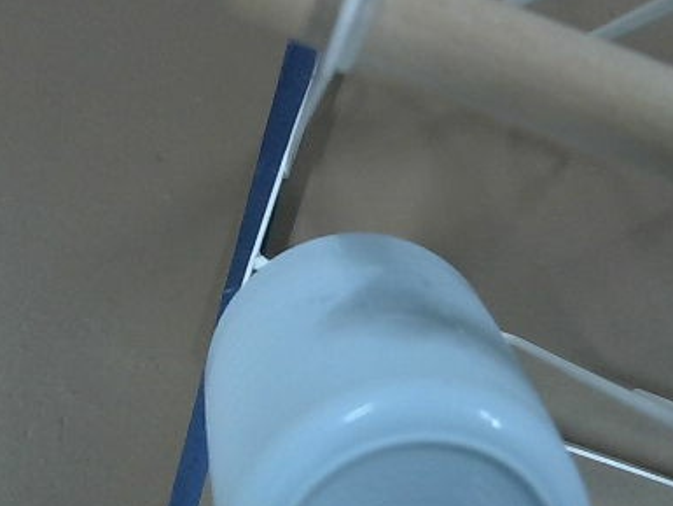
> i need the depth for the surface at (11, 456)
26.4 centimeters.
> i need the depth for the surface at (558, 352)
27.9 centimeters.
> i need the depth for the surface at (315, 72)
27.1 centimeters.
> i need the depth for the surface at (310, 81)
27.1 centimeters.
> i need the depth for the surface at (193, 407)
26.9 centimeters.
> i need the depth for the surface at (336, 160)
27.3 centimeters.
